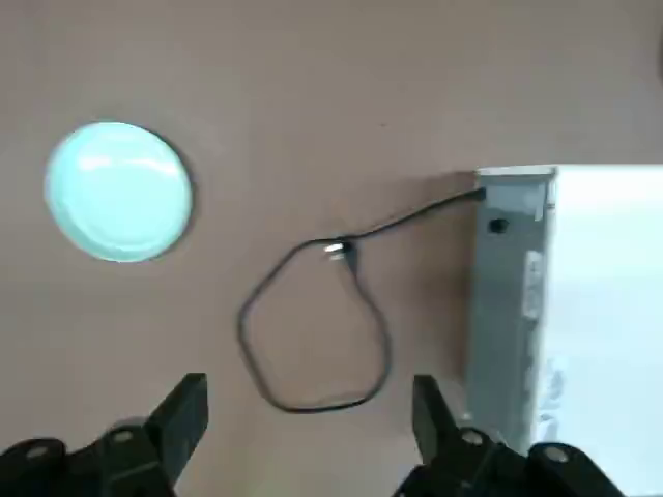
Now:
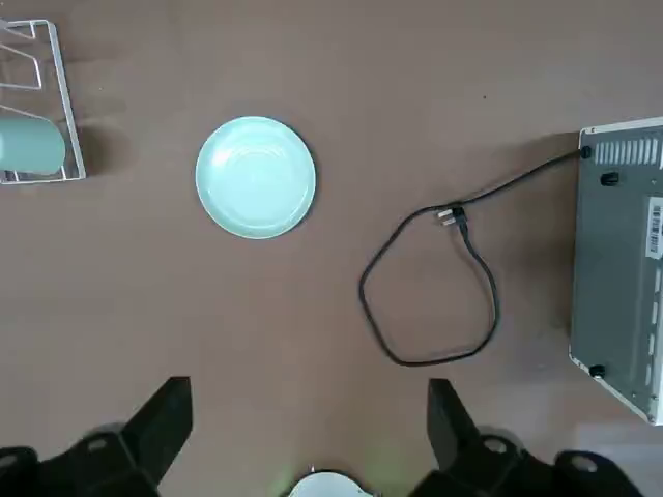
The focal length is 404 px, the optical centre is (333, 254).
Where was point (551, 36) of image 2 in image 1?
[452, 69]
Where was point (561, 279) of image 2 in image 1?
[457, 326]
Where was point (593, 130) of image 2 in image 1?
[486, 172]
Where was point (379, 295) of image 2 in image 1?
[259, 333]
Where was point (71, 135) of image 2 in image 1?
out of view
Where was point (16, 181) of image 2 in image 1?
out of view
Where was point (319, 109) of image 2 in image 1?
[198, 121]
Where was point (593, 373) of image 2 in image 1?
hidden
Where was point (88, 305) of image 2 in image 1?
out of view
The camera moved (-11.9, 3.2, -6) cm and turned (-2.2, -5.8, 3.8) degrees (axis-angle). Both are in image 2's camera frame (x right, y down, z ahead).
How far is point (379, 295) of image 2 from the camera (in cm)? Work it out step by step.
Match in image 1: (259, 333)
Lens distortion: small
With the camera's turn undone = (259, 333) rotated by (2.2, 5.8, -3.8) degrees = (306, 319)
Parallax in x = 306 - 379 = -73 px
Pixels from centre = 306 - 333 = -27 px
Depth = (focal length * move right - pixels from centre * move ahead) / parallax = (404 * (-11.9) - (-27) * (-6)) / (-73) = (-4807.6 - 162) / (-73) = -4969.6 / (-73) = 68.1 cm
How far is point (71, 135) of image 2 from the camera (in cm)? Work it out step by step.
Match in image 1: out of view, so can't triangulate
Depth by eye ~ 61.8 cm
